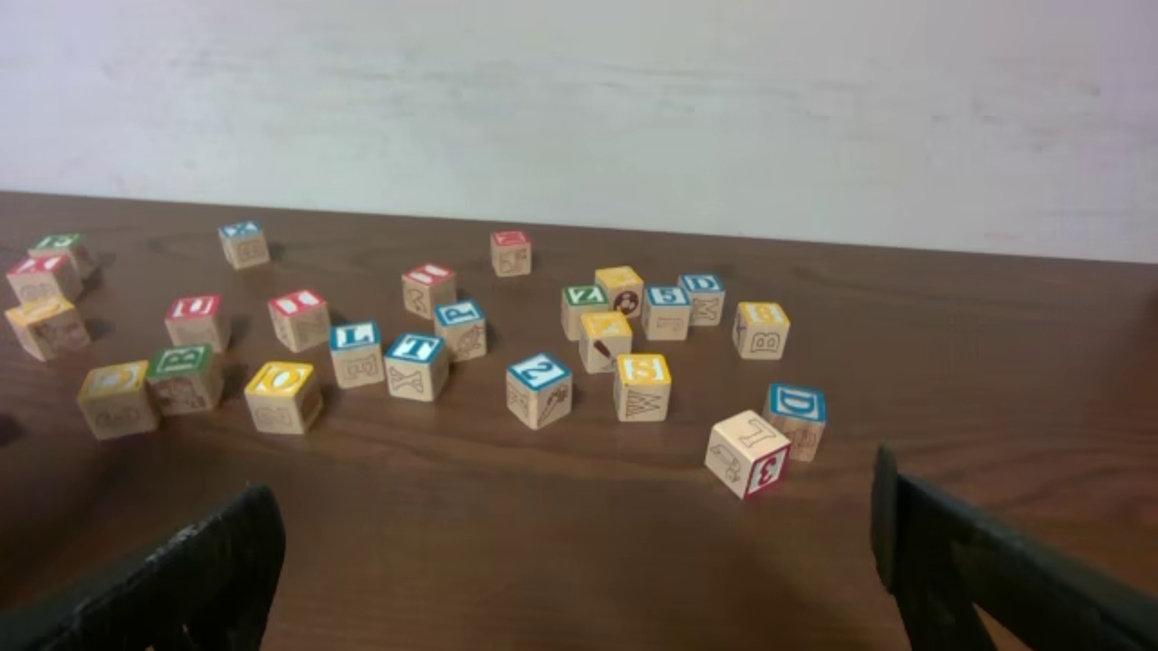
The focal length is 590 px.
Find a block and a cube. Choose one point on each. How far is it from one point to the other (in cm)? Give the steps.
Block: at (746, 458), depth: about 29.3 cm
Cube: at (283, 389), depth: about 32.7 cm
Gap in the image plane: about 25.1 cm
Depth gap = 32.7 - 29.3 = 3.4 cm
Straight-line distance = sqrt(gap in the image plane^2 + depth gap^2) = sqrt(25.1^2 + 3.4^2) = 25.3 cm
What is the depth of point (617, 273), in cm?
45.0
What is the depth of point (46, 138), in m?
0.61
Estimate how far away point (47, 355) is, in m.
0.39
